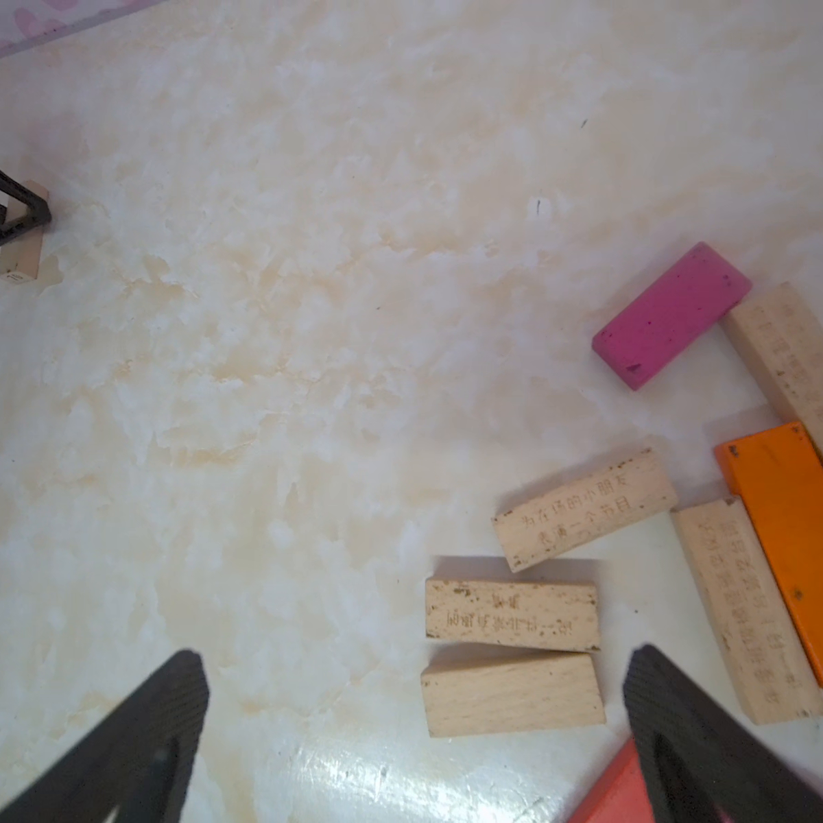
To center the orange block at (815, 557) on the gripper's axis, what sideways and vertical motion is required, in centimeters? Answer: 15.3 centimeters right, 3.5 centimeters down
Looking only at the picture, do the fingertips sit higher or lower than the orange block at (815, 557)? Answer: lower
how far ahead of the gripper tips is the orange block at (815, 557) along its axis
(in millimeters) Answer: 71 millimeters
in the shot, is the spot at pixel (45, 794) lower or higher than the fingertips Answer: lower
